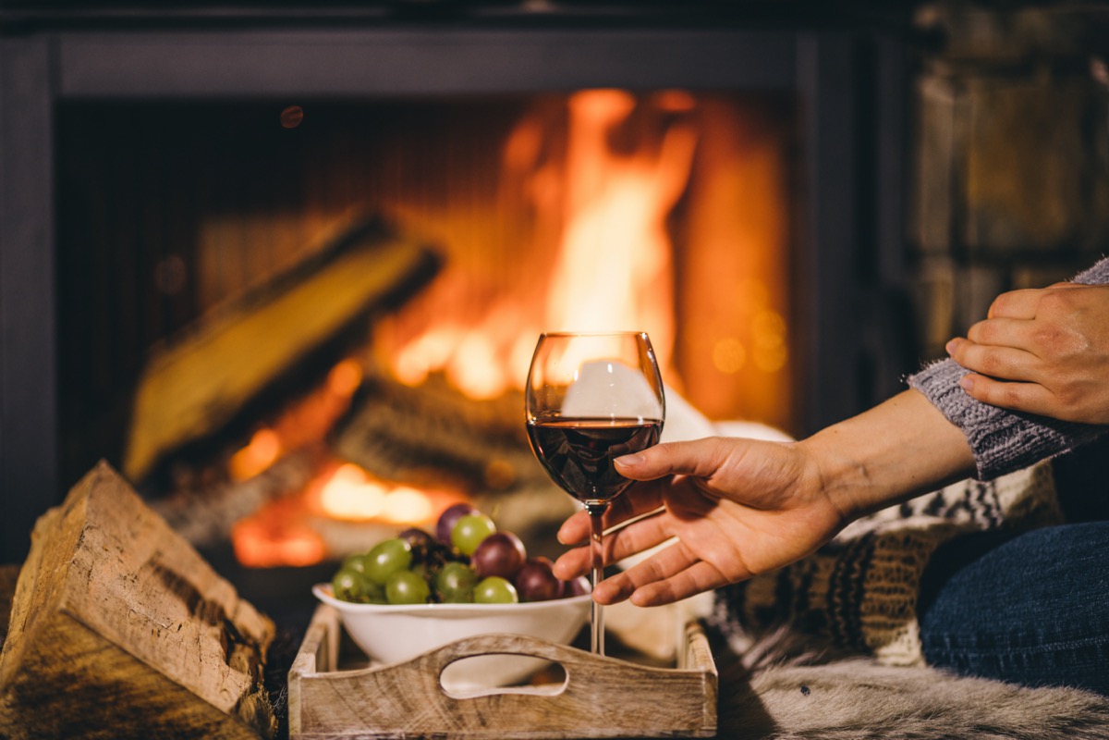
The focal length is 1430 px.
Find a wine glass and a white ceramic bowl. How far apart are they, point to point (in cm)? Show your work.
Wine glass: at (593, 421), depth ≈ 88.8 cm
White ceramic bowl: at (456, 626), depth ≈ 92.9 cm
Difference in the image plane ≈ 16.0 cm
Depth difference = 92.9 - 88.8 = 4.1 cm
Straight-line distance = √(difference in the image plane² + depth difference²) = √(16.0² + 4.1²) = 16.5 cm
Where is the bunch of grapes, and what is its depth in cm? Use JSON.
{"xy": [451, 566], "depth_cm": 96.6}
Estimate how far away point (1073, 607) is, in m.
0.93
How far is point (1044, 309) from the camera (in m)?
0.91
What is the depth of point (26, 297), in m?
1.43
